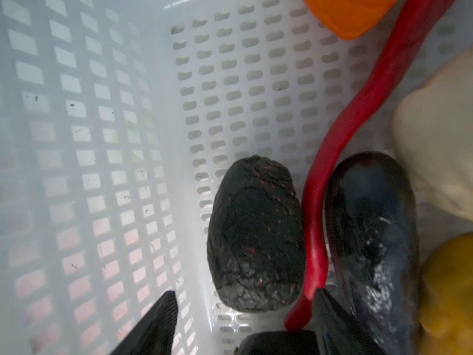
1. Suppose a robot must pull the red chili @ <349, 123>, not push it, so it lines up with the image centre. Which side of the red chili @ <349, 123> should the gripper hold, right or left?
left
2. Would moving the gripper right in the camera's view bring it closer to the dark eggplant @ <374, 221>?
yes
